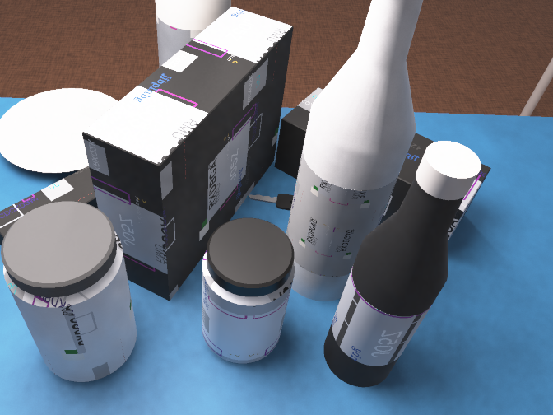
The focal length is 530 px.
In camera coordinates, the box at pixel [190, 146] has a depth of 15 inches.
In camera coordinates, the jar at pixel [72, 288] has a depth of 13 inches.
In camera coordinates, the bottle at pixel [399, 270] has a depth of 13 inches.
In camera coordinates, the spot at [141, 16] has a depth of 79 inches.
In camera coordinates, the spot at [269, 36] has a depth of 19 inches.
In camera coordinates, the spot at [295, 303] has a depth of 19 inches.
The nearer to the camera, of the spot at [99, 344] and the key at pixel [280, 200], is the spot at [99, 344].
